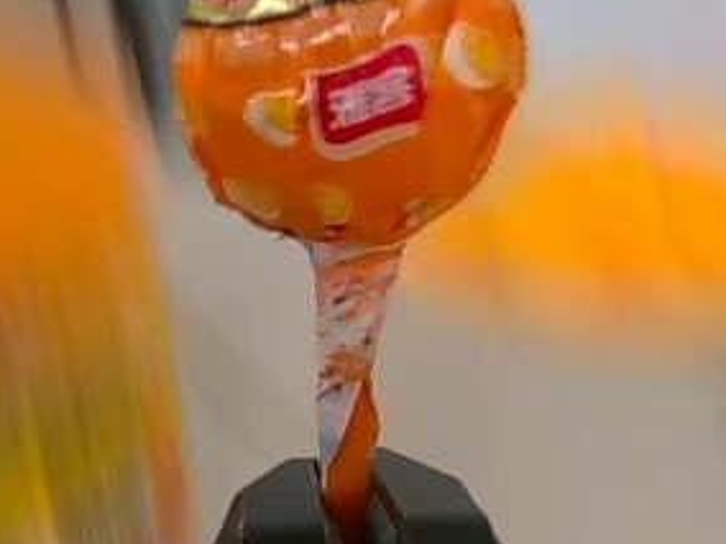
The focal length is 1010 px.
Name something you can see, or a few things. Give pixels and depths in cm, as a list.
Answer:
- orange lollipop (351, 52): 8.3 cm

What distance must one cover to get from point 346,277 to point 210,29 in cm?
2.4

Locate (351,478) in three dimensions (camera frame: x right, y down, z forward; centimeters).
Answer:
(-0.1, 1.8, 8.4)

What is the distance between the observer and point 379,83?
84mm

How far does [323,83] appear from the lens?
8.3 centimetres

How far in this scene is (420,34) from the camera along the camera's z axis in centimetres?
8.4

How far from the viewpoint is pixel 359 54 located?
8.3 cm

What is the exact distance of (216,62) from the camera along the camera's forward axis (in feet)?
0.285

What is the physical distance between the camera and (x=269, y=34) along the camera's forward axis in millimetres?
85

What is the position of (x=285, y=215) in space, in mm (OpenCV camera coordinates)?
(-7, -5, 87)

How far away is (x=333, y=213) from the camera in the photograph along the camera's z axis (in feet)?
0.282

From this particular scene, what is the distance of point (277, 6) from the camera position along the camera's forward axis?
0.282 ft
